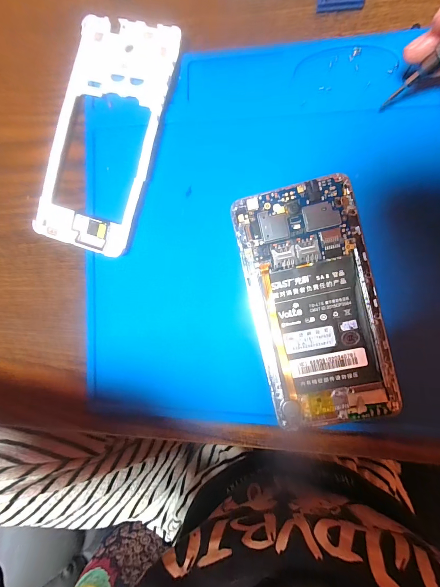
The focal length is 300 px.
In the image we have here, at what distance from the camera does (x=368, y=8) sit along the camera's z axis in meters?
0.176

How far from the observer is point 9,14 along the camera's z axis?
0.213 m

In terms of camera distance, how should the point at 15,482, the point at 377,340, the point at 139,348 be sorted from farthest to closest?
1. the point at 15,482
2. the point at 139,348
3. the point at 377,340

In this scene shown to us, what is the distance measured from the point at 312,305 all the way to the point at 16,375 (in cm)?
21.0

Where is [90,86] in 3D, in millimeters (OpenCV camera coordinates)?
(-84, -134, 196)

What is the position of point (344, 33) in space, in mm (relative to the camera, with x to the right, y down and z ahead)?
(73, -153, 179)

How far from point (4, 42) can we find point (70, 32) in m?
0.053

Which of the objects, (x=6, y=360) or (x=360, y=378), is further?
(x=6, y=360)

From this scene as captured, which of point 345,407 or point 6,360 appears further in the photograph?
point 6,360

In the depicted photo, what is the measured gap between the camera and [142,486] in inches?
15.44

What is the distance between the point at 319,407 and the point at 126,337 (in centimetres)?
13.1

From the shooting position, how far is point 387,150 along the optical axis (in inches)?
7.04

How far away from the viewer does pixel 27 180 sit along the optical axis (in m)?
0.211

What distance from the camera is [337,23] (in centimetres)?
17.9

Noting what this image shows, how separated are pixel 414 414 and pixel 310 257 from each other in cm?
10.9

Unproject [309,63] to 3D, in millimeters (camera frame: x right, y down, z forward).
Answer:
(53, -136, 179)

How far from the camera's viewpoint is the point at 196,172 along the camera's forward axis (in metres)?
0.191

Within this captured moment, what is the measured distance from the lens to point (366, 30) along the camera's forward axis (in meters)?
0.177

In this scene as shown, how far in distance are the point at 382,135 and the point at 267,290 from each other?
0.113 meters

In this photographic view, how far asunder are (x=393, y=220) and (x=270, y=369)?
11.6cm

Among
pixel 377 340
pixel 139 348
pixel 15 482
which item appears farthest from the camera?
pixel 15 482

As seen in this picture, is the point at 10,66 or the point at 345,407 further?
the point at 10,66

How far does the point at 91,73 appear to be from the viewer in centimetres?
19.6
